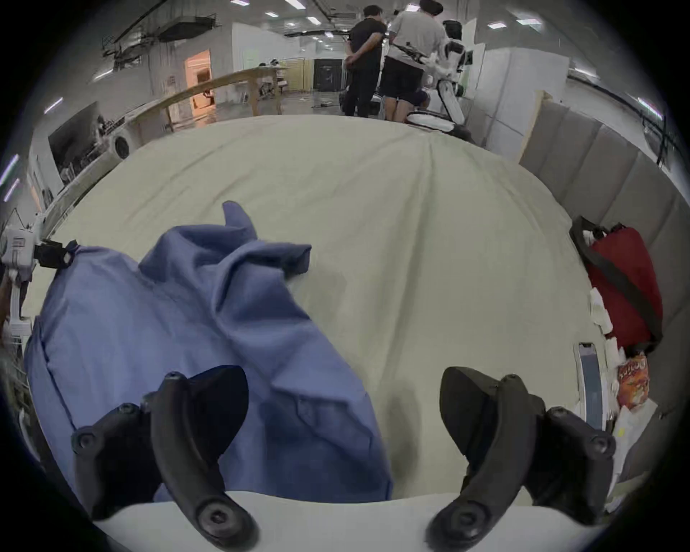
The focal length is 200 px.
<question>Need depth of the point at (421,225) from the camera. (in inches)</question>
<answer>8.4 in.</answer>
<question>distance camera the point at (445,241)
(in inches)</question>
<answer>7.9 in.</answer>
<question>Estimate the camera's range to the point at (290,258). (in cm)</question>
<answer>16.5 cm.</answer>
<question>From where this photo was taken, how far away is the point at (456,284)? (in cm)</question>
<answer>16.8 cm.</answer>
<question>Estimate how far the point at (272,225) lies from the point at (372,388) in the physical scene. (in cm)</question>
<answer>17.6 cm.</answer>
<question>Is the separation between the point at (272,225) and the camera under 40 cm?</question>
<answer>Yes.</answer>
